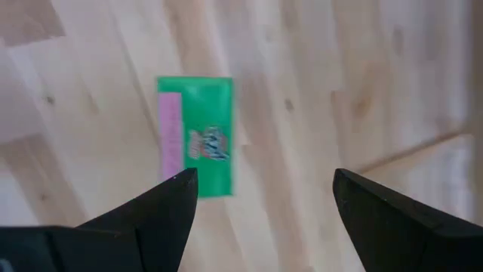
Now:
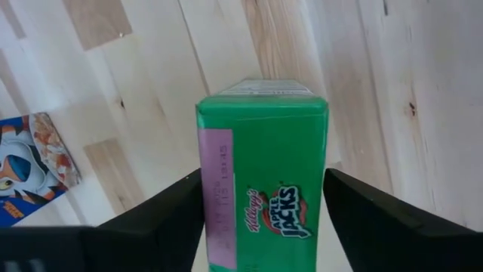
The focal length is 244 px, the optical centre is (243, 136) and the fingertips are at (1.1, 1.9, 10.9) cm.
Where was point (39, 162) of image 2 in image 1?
out of view
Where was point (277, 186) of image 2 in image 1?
[207, 127]
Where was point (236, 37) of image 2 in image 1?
[163, 44]
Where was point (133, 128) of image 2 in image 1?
[62, 123]
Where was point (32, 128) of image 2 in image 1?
out of view
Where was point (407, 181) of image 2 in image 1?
[291, 158]
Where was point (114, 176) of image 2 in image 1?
[36, 174]
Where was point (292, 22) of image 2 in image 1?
[206, 39]
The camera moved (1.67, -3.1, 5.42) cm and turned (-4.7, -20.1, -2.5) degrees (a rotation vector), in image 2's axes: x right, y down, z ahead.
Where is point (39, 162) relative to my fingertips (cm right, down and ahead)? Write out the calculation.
In image 1: out of view, so can't triangulate
Depth by eye ≈ 19.8 cm
Right of the camera ≈ -16.9 cm
Down from the camera ≈ 2.2 cm
Offset = (right, down, depth) − fingertips = (-16.9, 2.2, 19.8) − (1.1, 1.9, 10.9) = (-18.0, 0.3, 8.9) cm
Would the fingertips close on that exact spot? no
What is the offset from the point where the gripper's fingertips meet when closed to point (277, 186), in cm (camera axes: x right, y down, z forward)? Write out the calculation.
In image 1: (207, 127)
Lens distortion: small
Without the rotation = (207, 127) rotated by (4.7, 20.1, 2.5) degrees = (295, 107)
Parallax in y = 107 − 186 = -79 px
Pixels from centre = 107 − 136 = -29 px
Depth = (focal length × move down − pixels from centre × move ahead) / parallax = (244 × (-3.1) − (-29) × 5.42) / (-79) = (-756.4 − (-157.18)) / (-79) = -599.22 / (-79) = 7.6 cm
Right of the camera = (x − centre x) × depth / focal length = (277 − 243) × 7.6 / 244 = 1.1 cm
Down from the camera = (y − centre y) × depth / focal length = (186 − 136) × 7.6 / 244 = 1.6 cm
Offset = (right, down, depth) − fingertips = (1.1, 1.6, 7.6) − (1.1, 1.9, 10.9) = (0.0, -0.3, -3.3) cm
Would the fingertips close on that exact spot? maybe
